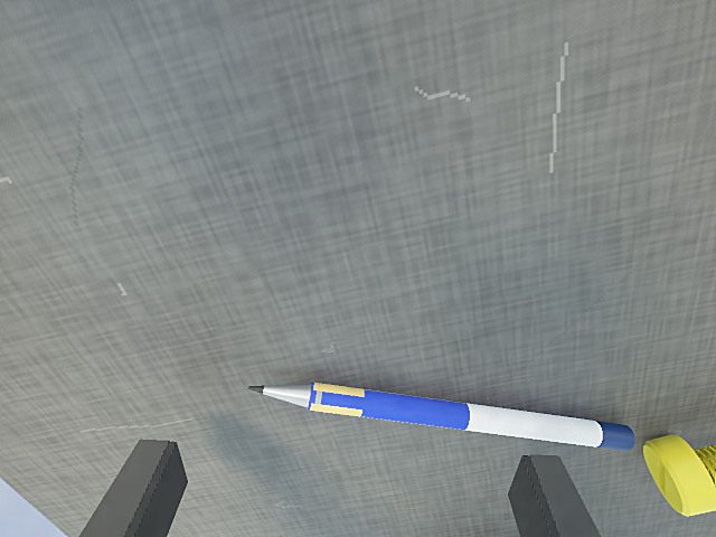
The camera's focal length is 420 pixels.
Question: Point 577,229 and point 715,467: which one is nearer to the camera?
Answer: Point 577,229 is closest.

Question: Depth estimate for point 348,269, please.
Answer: That's 10.8 cm.

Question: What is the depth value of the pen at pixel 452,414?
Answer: The pen at pixel 452,414 sits about 12.7 cm away.

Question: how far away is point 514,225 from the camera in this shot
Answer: The camera is 10.2 cm from point 514,225.

